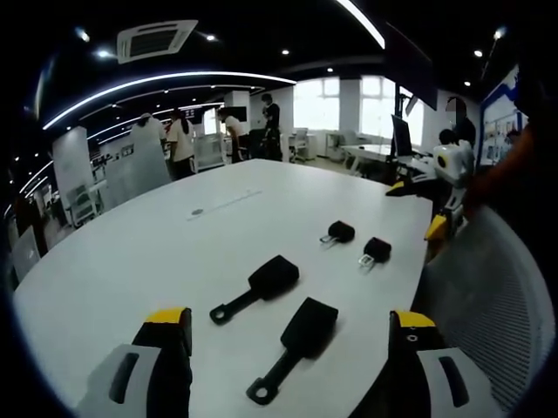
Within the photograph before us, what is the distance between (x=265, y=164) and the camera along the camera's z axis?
41.62 inches

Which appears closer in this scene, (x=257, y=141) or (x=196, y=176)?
(x=196, y=176)

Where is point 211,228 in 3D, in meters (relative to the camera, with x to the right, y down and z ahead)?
(-0.199, 0.015, 0.448)

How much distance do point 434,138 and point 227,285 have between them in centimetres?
414.1

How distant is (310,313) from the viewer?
21.1cm

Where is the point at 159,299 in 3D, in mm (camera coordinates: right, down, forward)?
(-226, 134, 248)

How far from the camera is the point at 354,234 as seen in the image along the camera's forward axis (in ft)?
1.301

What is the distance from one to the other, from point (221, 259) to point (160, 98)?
20.797 ft

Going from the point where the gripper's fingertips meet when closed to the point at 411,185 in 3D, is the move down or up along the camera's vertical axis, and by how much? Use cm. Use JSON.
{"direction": "up", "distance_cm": 13.2}

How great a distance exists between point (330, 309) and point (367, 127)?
443.5cm

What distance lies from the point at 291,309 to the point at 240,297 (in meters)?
0.080

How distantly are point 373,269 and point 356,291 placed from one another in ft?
0.221

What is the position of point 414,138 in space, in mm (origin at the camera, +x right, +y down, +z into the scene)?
(2577, -1720, 2839)

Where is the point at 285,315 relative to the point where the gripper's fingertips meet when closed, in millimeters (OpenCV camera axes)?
(-8, 74, 125)

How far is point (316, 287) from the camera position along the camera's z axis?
0.930ft

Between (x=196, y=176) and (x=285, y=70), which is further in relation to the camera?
(x=285, y=70)

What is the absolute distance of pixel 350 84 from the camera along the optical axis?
10.829 feet

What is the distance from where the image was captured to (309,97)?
417.5cm

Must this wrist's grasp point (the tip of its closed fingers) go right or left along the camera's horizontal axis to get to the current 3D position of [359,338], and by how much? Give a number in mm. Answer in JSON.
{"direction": "right", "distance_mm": 92}

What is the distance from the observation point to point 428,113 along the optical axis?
2.381 metres

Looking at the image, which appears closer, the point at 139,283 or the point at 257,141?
the point at 139,283

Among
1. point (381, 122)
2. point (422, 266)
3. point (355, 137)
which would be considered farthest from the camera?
point (381, 122)

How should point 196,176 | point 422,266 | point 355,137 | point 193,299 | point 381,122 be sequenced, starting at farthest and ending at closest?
point 381,122 → point 355,137 → point 196,176 → point 422,266 → point 193,299

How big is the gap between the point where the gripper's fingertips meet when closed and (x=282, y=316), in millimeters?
145

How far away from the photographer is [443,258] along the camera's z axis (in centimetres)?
25.8

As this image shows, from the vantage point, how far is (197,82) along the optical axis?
3.479 metres

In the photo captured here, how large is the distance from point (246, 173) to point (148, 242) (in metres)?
0.606
